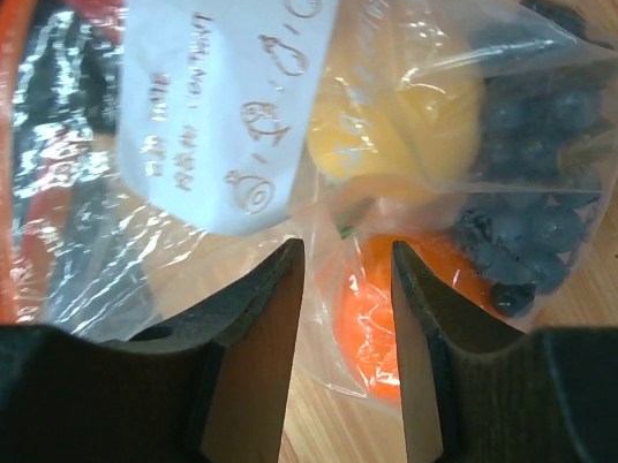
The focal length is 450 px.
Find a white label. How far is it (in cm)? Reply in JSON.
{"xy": [228, 23], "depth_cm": 11.5}
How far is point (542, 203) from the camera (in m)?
0.168
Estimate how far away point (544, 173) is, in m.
0.168
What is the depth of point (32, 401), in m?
0.033
